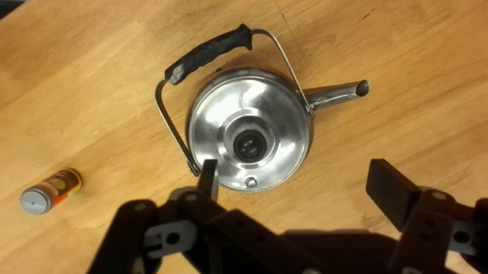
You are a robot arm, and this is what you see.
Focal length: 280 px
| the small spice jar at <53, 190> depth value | 27.0 centimetres |
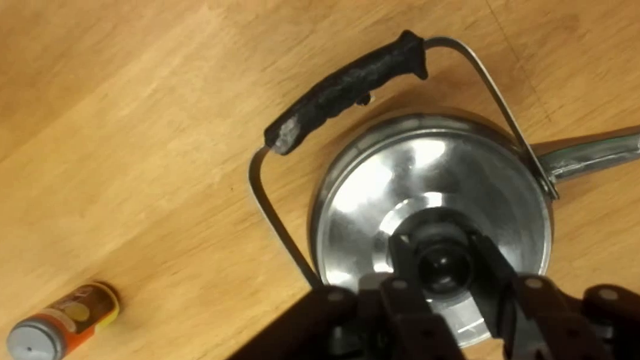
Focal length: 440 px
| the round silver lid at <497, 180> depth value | 17.0 centimetres |
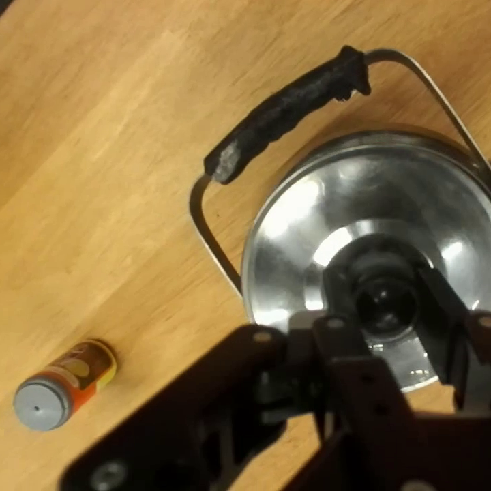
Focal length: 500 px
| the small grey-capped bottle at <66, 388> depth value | 24.3 centimetres |
